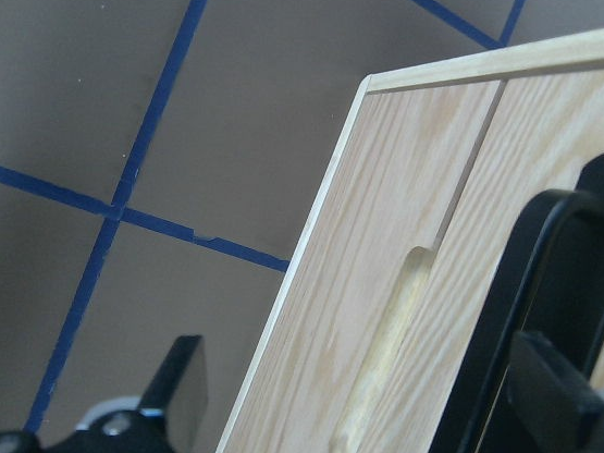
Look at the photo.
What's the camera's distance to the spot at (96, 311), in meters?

0.350 m

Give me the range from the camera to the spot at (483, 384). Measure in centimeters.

15.3 cm

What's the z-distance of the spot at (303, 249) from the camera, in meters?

0.378 m

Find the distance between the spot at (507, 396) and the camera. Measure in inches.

5.7 in

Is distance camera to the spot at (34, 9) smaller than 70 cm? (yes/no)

Yes

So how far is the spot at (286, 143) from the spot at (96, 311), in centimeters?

17.6 cm

